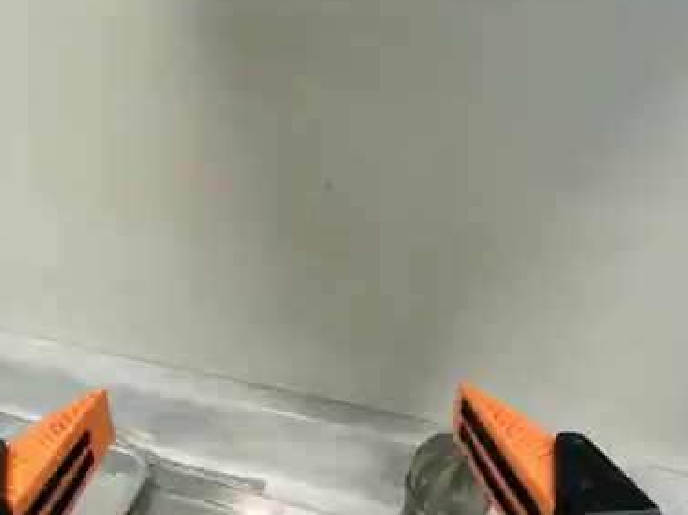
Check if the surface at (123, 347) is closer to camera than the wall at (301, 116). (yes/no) No.
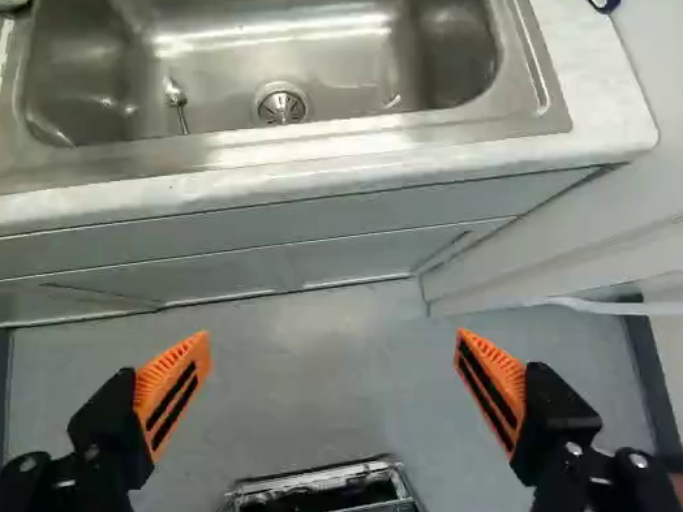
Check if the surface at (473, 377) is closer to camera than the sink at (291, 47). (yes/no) Yes.
